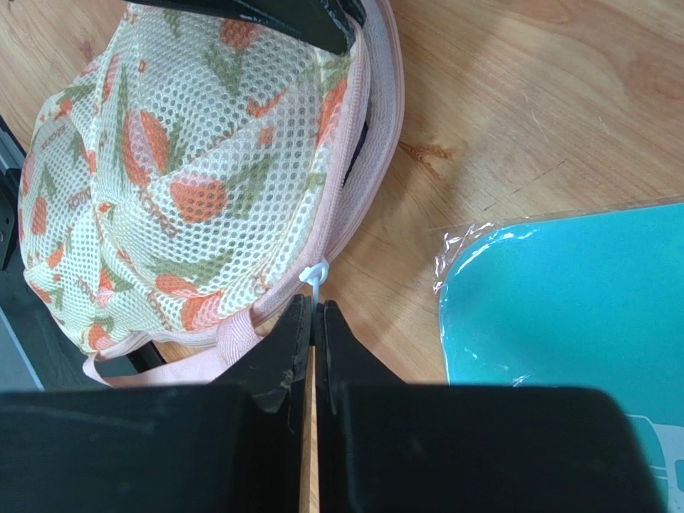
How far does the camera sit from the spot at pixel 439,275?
185mm
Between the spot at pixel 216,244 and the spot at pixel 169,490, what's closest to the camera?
the spot at pixel 169,490
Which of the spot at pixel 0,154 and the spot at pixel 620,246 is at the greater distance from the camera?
the spot at pixel 0,154
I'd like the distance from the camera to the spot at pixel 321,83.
145mm
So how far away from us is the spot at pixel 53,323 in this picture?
361mm
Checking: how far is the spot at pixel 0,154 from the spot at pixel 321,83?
400mm
